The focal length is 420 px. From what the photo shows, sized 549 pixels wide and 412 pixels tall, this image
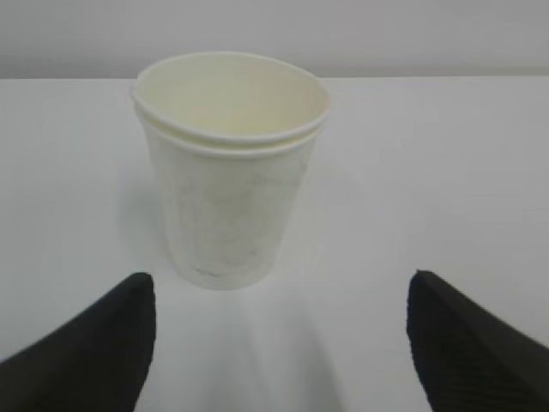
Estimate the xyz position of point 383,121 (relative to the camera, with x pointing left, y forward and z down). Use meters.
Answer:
(-0.087, 0.339, -0.057)

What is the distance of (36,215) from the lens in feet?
0.695

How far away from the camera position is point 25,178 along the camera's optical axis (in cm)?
23.2

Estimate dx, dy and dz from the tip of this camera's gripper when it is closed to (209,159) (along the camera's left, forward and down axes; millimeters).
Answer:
(23, 16, -42)

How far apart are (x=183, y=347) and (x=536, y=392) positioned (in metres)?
0.129

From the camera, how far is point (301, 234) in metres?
0.224

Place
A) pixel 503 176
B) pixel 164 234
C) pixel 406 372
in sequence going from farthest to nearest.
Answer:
pixel 503 176
pixel 164 234
pixel 406 372

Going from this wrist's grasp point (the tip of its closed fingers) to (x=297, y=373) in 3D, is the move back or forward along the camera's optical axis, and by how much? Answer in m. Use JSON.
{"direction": "forward", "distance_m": 0.042}

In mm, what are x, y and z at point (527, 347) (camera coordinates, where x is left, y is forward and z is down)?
(-48, 80, 29)

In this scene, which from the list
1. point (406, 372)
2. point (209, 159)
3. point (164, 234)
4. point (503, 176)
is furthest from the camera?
point (503, 176)

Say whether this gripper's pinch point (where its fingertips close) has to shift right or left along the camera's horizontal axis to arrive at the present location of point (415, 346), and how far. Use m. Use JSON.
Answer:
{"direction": "right", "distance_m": 0.036}

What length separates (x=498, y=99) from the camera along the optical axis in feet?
1.320

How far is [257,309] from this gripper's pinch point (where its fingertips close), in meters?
0.067

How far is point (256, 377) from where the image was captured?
6.29 inches

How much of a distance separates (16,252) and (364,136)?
23.1 centimetres

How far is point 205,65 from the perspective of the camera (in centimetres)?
17.9

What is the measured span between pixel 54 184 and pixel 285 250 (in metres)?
0.131

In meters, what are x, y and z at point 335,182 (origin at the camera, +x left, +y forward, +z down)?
(-0.038, 0.265, -0.006)

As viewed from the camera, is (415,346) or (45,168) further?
(45,168)

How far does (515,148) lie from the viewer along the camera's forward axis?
1.080ft

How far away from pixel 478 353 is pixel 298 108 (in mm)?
118

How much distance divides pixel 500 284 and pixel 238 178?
15.2 cm

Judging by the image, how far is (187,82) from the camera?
17.5 centimetres

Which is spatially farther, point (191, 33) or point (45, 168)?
point (191, 33)

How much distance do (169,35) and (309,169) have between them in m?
0.184

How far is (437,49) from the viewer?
17.24 inches

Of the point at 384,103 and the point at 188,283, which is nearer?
the point at 188,283
